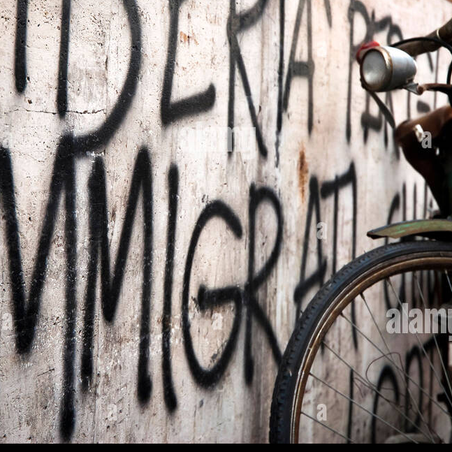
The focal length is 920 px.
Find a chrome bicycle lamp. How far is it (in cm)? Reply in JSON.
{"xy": [384, 67], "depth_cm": 134.8}
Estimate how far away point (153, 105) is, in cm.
131.7
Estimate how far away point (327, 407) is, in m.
1.711
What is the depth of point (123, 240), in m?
1.279
